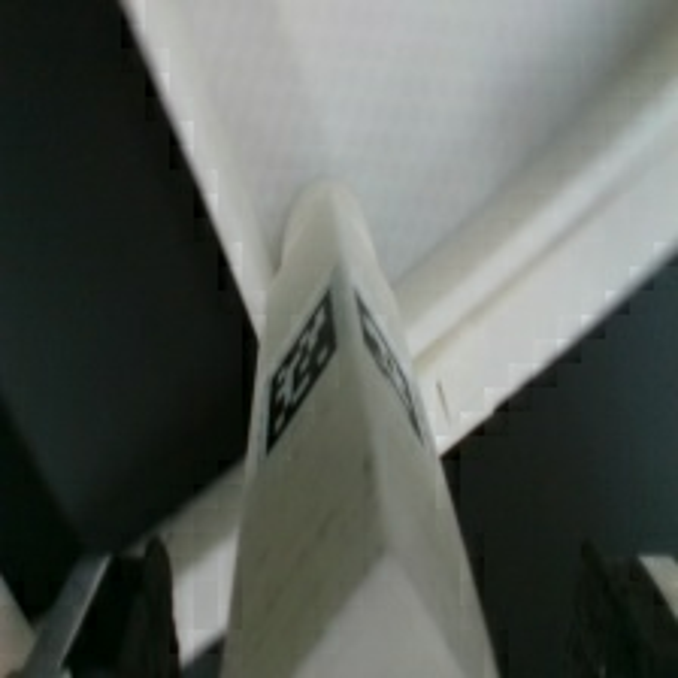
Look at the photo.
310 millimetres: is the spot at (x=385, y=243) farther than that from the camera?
no

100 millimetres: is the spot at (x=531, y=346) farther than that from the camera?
yes

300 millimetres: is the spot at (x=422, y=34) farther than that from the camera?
no

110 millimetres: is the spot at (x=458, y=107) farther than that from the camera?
yes

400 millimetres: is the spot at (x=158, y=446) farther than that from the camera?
no

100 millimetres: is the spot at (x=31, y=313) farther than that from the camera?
yes

